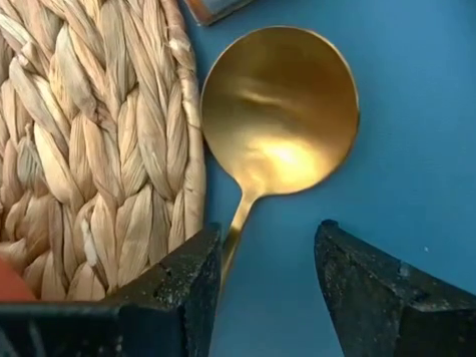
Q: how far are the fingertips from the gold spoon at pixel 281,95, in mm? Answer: 46 millimetres, roughly.
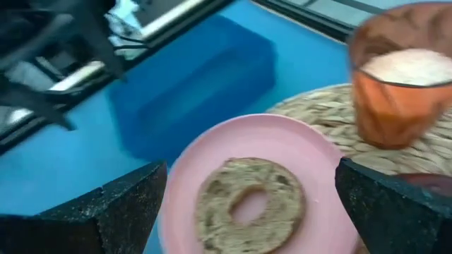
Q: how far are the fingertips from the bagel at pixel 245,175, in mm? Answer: 138 millimetres, roughly.
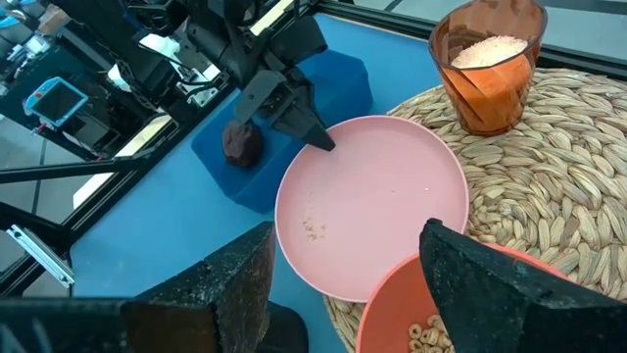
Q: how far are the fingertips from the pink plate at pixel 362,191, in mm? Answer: 261 millimetres, roughly.
